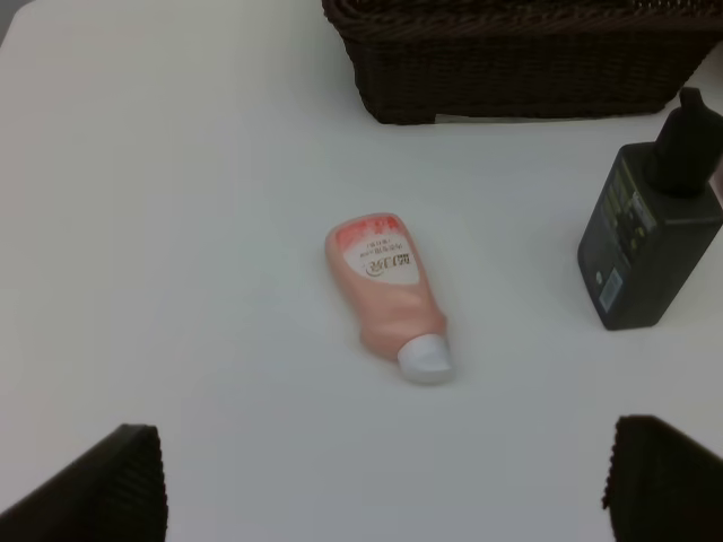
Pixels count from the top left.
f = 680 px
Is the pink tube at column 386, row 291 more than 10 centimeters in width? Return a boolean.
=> False
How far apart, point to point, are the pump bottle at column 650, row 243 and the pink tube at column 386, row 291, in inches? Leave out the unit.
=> 5.7
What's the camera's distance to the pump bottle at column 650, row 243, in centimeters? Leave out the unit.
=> 35.3
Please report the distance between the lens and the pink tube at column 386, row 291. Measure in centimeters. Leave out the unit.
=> 40.0
